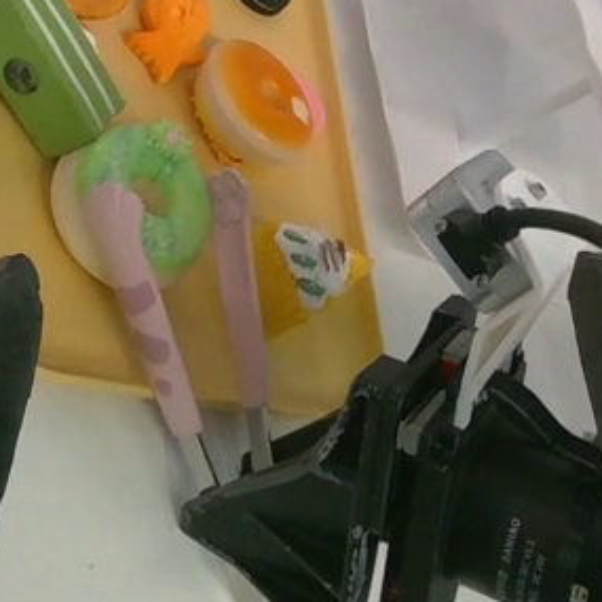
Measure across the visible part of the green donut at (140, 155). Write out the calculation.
True size: about 6.1 cm
Edges: (104, 133), (207, 239)
Apparent size = sqrt((207 - 104)^2 + (239 - 133)^2) = 148 px
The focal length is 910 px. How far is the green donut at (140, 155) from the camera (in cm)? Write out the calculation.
Distance = focal length * true size / apparent size = 910 * 6.1 / 148 = 37.5 cm
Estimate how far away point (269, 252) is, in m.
0.406
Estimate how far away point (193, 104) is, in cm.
45.4
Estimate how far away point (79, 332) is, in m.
0.347
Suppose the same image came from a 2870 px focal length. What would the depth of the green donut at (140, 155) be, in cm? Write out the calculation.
Distance = focal length * true size / apparent size = 2870 * 6.1 / 148 = 118.3 cm
